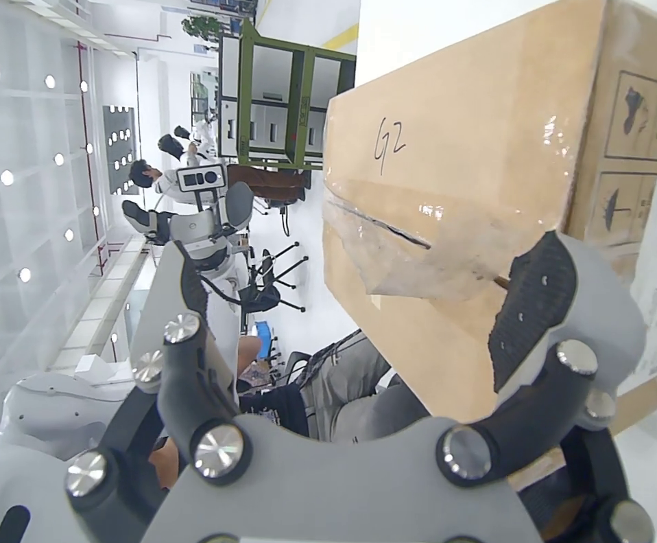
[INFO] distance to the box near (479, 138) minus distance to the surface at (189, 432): 3 inches
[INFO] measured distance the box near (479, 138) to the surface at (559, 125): 2 inches
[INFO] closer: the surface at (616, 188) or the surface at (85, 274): The surface at (616, 188)
